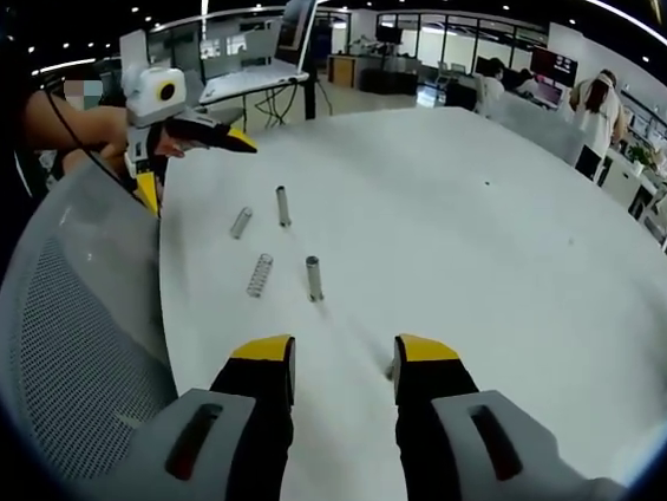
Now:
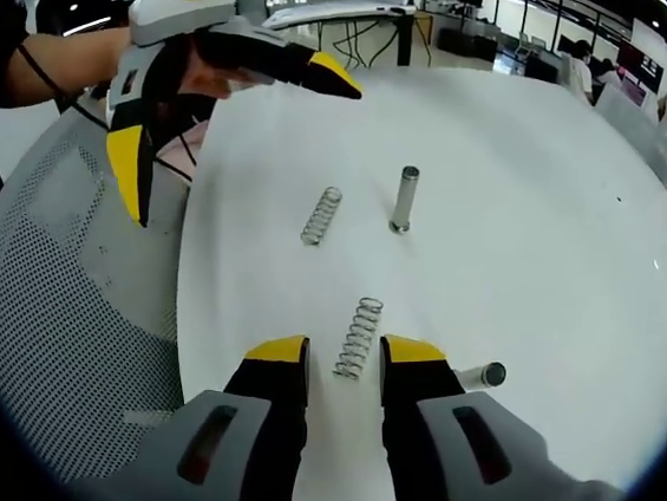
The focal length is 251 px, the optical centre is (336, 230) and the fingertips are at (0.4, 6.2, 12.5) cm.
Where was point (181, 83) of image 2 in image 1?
[156, 148]
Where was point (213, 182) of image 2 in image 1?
[175, 216]
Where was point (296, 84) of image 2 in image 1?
[222, 152]
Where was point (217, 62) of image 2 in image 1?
[176, 135]
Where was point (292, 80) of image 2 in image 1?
[219, 146]
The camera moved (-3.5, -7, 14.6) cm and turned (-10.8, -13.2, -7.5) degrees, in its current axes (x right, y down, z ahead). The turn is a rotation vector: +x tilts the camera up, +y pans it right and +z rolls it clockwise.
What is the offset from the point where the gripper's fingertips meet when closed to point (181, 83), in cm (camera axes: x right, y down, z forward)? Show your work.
Match in image 1: (156, 148)
Lens distortion: too large to triangulate
Depth by eye ~ 15.6 cm
Right of the camera ~ -13.2 cm
Down from the camera ~ -12.6 cm
From the fingertips = (right, down, depth) - fingertips = (-13.2, -12.6, 15.6) - (0.4, 6.2, 12.5) = (-13.6, -18.8, 3.1) cm
Between the fingers? no
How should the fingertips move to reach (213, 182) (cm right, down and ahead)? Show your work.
Match in image 1: (175, 216)
Lens distortion: too large to triangulate
Depth by eye ~ 24.5 cm
Right of the camera ~ -13.3 cm
Down from the camera ~ -5.2 cm
From the fingertips = (right, down, depth) - fingertips = (-13.3, -5.2, 24.5) - (0.4, 6.2, 12.5) = (-13.7, -11.4, 12.0) cm
Between the fingers? no
